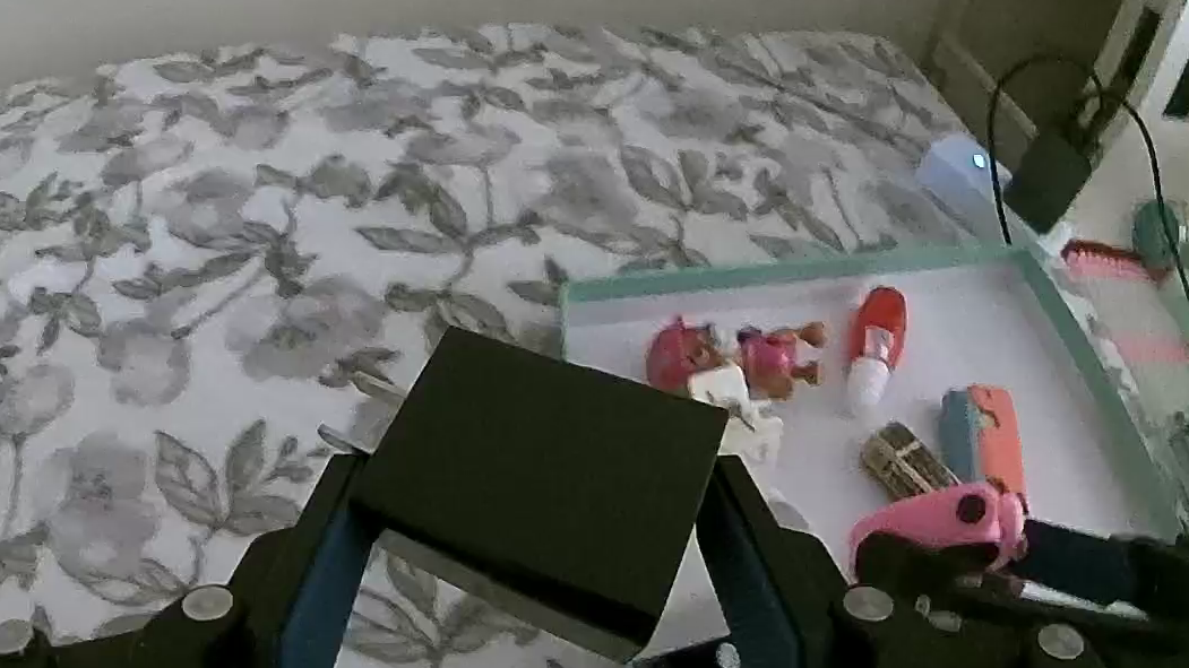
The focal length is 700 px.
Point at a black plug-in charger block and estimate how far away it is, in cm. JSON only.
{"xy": [548, 487], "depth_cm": 10.6}
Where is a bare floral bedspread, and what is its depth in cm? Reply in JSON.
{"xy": [26, 350], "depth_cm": 30.4}
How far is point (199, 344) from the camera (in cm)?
31.6
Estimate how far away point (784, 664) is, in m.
0.075
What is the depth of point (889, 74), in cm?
52.4
